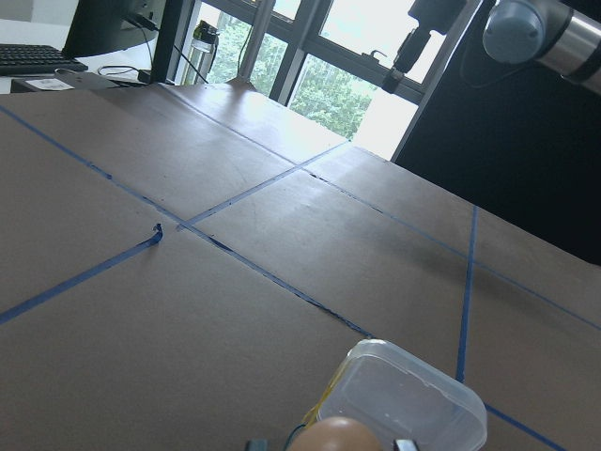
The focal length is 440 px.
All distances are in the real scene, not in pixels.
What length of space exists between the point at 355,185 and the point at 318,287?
448 millimetres

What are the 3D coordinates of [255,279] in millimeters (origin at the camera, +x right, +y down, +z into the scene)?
(-57, 65, 549)

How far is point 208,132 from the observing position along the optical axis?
3.008 feet

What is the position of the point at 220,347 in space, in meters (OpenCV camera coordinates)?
(-0.080, 0.118, 0.434)

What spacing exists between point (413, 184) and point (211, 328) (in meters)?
0.84

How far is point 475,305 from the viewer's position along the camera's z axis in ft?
2.35

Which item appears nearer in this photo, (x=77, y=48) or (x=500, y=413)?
(x=500, y=413)

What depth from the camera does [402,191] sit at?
42.66 inches

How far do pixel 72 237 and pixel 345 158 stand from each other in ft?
2.50

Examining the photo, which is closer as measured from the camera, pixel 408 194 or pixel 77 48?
pixel 77 48

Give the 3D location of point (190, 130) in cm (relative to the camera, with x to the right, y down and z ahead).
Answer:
(-22.4, -19.8, 88.5)

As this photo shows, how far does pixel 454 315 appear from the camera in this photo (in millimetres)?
667

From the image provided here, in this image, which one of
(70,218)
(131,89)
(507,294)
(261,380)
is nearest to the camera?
(261,380)

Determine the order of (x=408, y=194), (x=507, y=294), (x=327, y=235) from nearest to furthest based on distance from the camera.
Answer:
(x=327, y=235) < (x=507, y=294) < (x=408, y=194)

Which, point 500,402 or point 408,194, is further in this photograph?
point 408,194

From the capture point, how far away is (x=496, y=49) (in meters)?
0.67

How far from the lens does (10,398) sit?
0.32 m

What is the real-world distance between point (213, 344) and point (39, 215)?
0.831 ft

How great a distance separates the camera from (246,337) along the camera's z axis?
1.505 ft

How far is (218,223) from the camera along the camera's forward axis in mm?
627

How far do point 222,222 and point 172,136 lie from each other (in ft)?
0.92

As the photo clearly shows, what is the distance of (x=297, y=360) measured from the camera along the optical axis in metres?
0.46

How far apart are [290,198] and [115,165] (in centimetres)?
29.7
